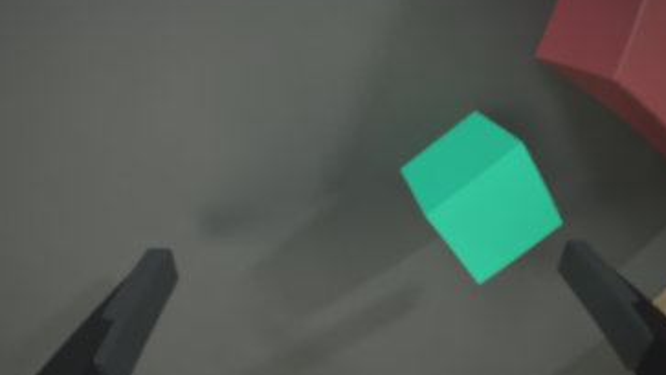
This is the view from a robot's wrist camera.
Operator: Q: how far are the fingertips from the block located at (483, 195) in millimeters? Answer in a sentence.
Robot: The Euclidean distance from the gripper fingertips to the block located at (483, 195) is 27 millimetres.
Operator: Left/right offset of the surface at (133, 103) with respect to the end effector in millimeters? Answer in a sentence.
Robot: Lining my fingers up with the surface at (133, 103) takes a sideways move of 59 millimetres left.
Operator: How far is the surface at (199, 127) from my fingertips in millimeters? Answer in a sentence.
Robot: The straight-line distance between the gripper tips and the surface at (199, 127) is 52 millimetres.
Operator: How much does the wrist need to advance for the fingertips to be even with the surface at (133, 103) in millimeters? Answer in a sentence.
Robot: Along the gripper's pointing direction, the surface at (133, 103) lies ahead of the fingertips by 15 millimetres.
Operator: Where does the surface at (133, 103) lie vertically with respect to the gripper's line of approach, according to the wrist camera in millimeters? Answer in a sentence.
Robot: From the hand camera's perspective, the surface at (133, 103) is offset from the gripper centerline by 34 millimetres up.
